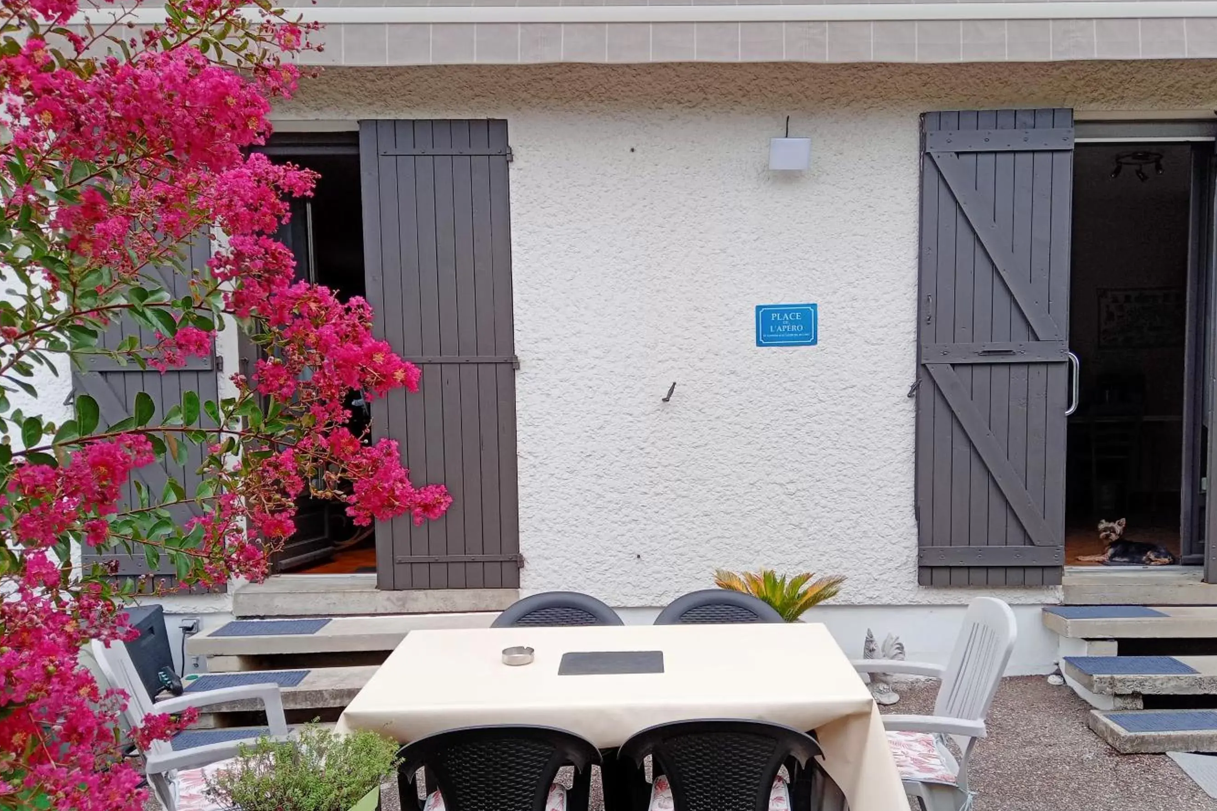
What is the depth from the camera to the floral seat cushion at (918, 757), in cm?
287.3
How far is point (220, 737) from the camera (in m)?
3.352
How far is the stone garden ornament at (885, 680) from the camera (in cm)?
477.0
